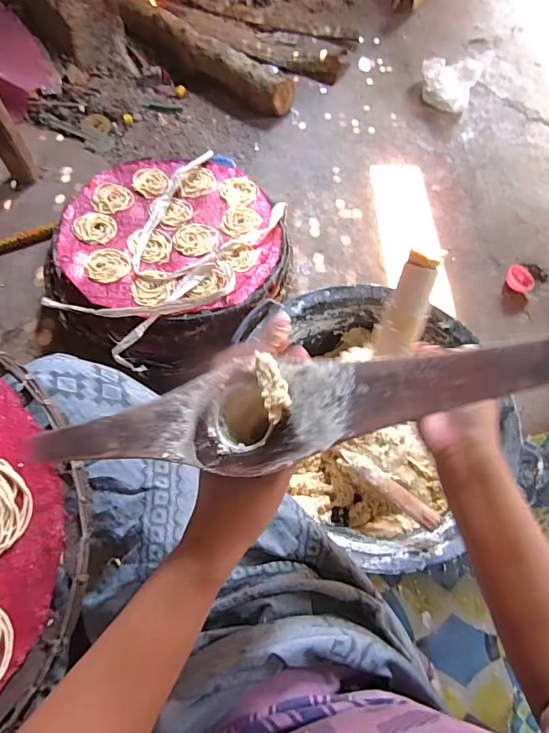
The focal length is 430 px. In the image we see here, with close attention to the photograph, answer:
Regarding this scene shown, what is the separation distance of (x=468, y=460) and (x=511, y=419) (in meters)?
0.322

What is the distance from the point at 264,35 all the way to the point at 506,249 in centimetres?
94.0

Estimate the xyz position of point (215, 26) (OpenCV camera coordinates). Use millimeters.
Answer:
(-172, -992, 1237)

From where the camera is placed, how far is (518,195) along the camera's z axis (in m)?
1.033

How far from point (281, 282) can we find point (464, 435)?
475 millimetres

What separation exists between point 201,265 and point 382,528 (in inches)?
20.21

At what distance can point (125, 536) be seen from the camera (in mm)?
409

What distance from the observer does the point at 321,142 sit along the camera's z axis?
107.3 cm

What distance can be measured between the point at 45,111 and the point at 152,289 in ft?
2.380

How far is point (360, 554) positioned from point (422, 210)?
0.784 metres

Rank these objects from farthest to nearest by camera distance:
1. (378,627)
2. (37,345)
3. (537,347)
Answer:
(37,345), (378,627), (537,347)

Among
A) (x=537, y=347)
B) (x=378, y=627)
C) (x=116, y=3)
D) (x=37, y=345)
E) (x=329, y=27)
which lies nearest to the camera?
(x=537, y=347)

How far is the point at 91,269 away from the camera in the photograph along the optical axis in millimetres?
709

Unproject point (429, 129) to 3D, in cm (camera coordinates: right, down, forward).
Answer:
(40.4, -61.7, 109.7)

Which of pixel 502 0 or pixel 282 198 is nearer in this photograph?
pixel 282 198

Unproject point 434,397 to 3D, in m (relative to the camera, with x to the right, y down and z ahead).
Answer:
(0.077, 0.015, 0.207)

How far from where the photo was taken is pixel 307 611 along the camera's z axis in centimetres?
40.3

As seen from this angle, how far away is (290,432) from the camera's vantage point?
0.759 ft

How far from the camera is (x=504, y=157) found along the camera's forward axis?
1.087 metres

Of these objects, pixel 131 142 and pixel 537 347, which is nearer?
pixel 537 347

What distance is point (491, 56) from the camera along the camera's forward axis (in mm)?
1229

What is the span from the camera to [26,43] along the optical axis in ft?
3.508

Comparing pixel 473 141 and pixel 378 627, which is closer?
pixel 378 627
